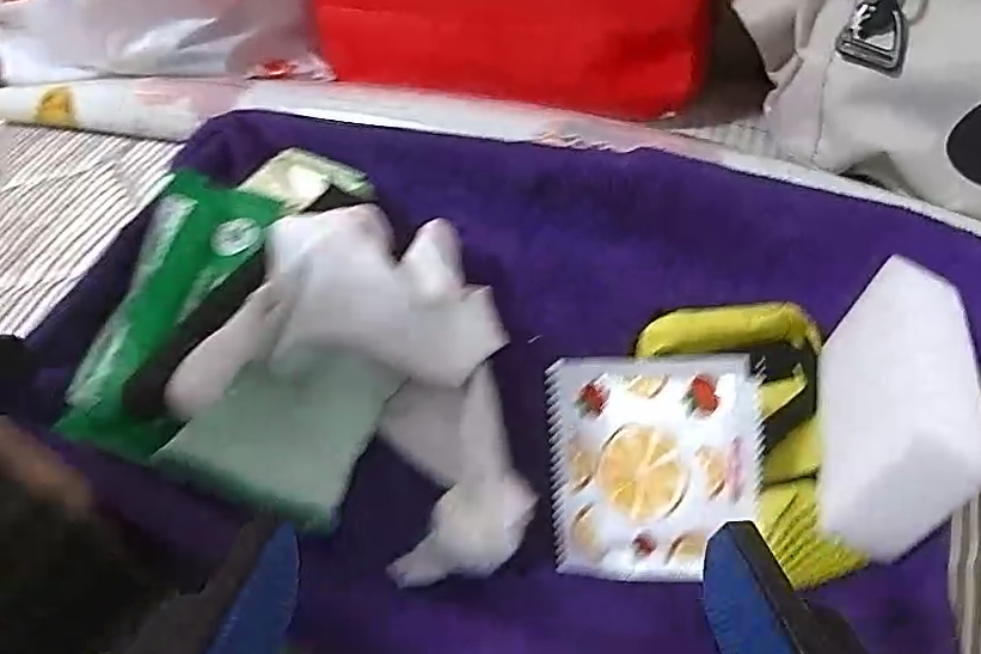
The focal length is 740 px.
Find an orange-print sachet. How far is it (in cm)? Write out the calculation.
Pixel: (653, 466)
Edges: (652, 359), (659, 582)
Size in pixels = sqrt((659 - 652)**2 + (582 - 359)**2) = 223 px
True size ~ 6.6 cm
Depth = focal length * true size / size in pixels = 740 * 6.6 / 223 = 21.9 cm
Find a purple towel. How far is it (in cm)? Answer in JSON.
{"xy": [605, 233], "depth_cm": 30.5}
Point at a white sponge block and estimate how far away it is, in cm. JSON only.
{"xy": [903, 413], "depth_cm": 17.1}
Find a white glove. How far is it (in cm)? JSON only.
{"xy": [388, 305], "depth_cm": 24.5}
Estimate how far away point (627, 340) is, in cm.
28.1
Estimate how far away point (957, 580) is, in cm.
21.3
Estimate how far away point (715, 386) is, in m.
0.208
